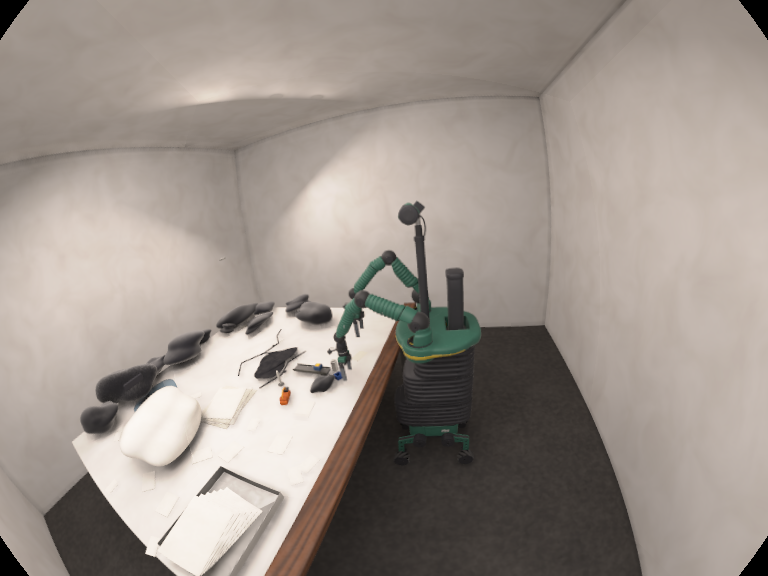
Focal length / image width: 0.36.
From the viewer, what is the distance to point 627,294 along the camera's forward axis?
1359mm

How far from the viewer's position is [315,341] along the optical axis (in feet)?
7.119

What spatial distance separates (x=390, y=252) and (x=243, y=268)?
330.9 centimetres

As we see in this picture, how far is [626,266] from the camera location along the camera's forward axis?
1362mm

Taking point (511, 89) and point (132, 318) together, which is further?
point (511, 89)

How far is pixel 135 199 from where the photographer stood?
208.3cm

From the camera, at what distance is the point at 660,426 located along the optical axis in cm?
82.2

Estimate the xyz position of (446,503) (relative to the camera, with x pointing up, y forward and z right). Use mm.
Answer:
(-1376, 1352, 399)

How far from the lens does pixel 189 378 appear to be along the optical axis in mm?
1693

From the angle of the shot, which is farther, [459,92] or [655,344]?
[459,92]

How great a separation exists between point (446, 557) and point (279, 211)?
4.254 m

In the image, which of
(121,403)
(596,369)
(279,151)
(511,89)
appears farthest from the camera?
(279,151)

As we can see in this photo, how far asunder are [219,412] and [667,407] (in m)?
2.555

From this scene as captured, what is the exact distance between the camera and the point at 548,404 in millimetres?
2000

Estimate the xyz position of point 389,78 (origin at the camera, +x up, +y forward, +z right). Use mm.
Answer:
(2011, 2113, 53)

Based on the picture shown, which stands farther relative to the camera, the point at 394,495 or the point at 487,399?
the point at 487,399

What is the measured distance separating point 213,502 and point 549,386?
8.985 ft

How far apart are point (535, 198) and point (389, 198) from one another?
5.974 feet

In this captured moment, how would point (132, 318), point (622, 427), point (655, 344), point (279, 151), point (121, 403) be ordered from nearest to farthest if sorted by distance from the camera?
point (655, 344), point (622, 427), point (121, 403), point (132, 318), point (279, 151)

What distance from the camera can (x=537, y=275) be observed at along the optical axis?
10.363ft

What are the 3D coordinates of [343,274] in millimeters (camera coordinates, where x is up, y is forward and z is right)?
(189, 3824, -567)

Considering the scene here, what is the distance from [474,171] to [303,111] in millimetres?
2160

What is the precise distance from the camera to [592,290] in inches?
75.48
